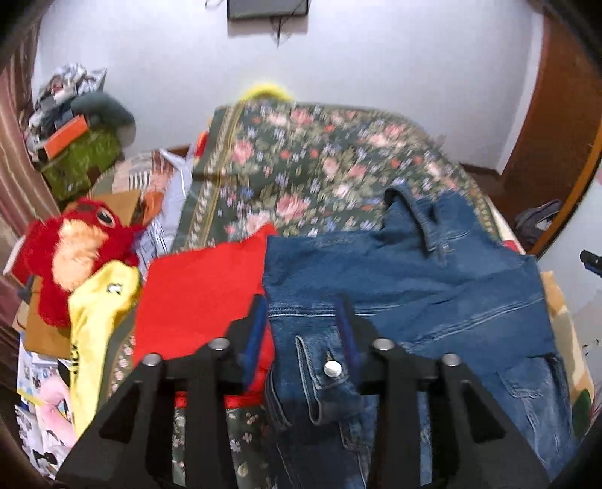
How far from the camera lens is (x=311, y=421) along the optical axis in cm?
16.4

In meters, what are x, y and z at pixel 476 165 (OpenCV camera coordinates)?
(1.557, -0.688, 1.523)

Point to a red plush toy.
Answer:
(72, 248)

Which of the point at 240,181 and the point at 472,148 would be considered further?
the point at 472,148

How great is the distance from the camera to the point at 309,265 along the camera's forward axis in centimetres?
25.8

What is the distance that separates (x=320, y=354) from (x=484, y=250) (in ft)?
0.999

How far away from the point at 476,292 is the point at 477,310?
0.026m

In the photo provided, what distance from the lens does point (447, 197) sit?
31.1 cm

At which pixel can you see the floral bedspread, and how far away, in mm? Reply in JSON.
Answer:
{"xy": [301, 181], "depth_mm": 452}

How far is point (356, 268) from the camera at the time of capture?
0.263 meters

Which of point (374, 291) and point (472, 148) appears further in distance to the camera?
point (472, 148)

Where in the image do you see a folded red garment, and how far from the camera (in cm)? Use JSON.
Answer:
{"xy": [203, 293], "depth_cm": 24.6}

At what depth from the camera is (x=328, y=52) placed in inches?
35.60

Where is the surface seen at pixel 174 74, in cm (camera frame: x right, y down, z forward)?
(-68.9, -92.0, 86.3)

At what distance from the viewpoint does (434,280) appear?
0.821 ft

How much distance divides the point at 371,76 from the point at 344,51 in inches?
8.70

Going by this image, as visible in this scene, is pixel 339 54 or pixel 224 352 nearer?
pixel 224 352

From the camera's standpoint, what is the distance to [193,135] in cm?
118.8

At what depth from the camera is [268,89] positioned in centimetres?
105.3

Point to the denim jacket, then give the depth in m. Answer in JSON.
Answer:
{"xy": [433, 286], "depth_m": 0.244}

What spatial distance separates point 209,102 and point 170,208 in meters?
1.020
